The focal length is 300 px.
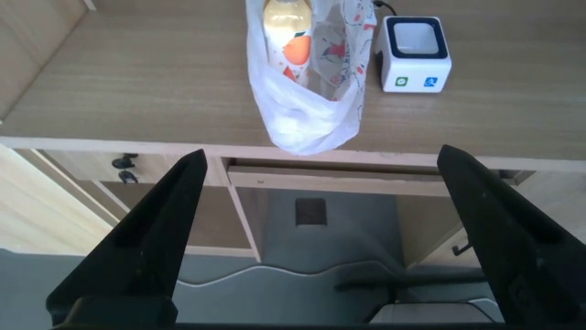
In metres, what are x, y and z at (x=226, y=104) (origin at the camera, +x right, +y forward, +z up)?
(-0.096, 0.462, 0.101)

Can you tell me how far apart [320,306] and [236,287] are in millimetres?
271

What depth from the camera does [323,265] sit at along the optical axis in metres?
1.015

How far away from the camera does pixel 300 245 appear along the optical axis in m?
1.055

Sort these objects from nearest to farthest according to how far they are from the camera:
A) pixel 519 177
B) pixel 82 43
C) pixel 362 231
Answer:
pixel 519 177, pixel 82 43, pixel 362 231

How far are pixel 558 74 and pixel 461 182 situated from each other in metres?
0.565

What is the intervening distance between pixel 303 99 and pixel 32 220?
782 mm

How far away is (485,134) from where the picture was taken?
430 millimetres

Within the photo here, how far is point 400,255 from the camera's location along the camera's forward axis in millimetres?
1030

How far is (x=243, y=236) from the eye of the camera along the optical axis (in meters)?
0.951

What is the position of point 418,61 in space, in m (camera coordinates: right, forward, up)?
(0.183, 0.435, 0.157)

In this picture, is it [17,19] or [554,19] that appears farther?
[554,19]

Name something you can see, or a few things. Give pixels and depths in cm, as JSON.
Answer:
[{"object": "shopping bag", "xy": [307, 109], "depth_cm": 33.0}]

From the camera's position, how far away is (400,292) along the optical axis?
38.03 inches

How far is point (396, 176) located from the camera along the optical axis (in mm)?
506

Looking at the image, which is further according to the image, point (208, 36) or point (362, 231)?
point (362, 231)

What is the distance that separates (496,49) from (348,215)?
2.307 ft

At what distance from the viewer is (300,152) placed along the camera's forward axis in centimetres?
37.3
